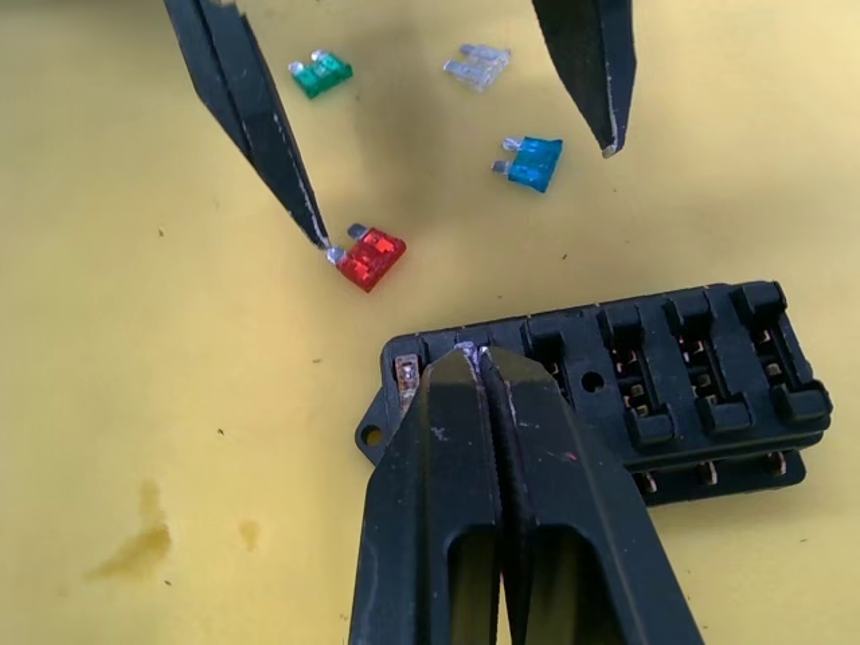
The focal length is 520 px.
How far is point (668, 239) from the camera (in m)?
0.157
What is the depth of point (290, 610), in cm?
12.1
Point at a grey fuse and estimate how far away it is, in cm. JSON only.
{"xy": [479, 63], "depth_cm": 18.7}
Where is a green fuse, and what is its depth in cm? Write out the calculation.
Pixel: (321, 78)
Edges: (298, 83), (342, 60)
Size in pixels = √((342 − 298)² + (83 − 60)²) = 50 px
True size ≈ 1.8 cm
Distance from the camera = focal length × true size ÷ size in pixels = 520 × 1.8 ÷ 50 = 18.7 cm
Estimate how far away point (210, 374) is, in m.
0.144
